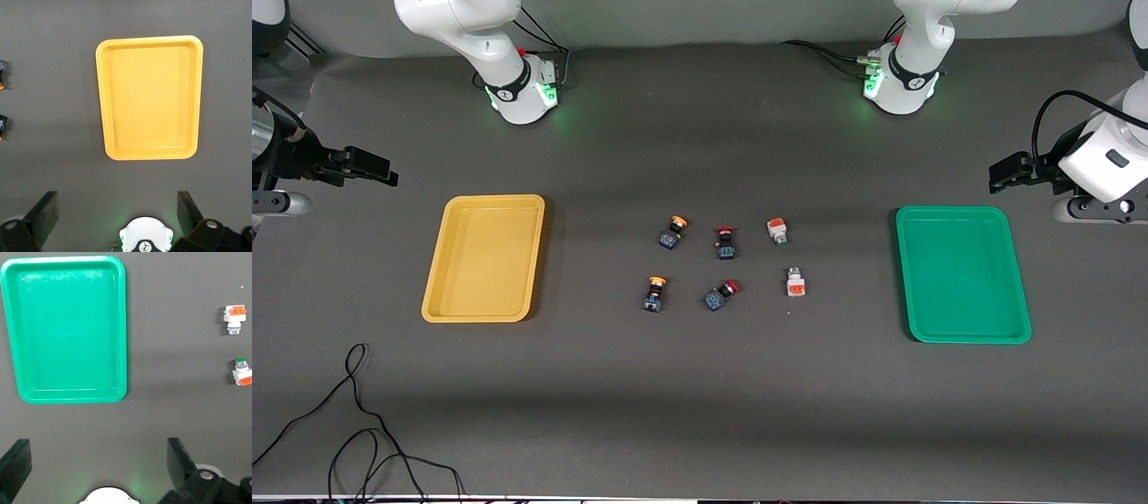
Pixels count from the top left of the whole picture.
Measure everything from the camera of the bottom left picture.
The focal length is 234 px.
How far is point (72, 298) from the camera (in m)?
0.525
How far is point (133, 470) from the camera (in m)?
0.671
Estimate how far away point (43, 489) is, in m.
0.693
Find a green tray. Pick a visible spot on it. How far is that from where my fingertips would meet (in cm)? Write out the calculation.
Where the fingertips would meet: pixel (99, 453), depth ≈ 16.4 cm
Green tray: pixel (64, 330), depth ≈ 54.7 cm
Forward = object depth − fingertip depth = 54.7 − 16.4 = 38.3 cm
Right of the fingertips ≈ -10.7 cm
Down from the fingertips ≈ -14.5 cm
Straight-line distance = √(forward² + right² + down²) = √(38.3² + (-10.7)² + (-14.5)²) = 42.3 cm
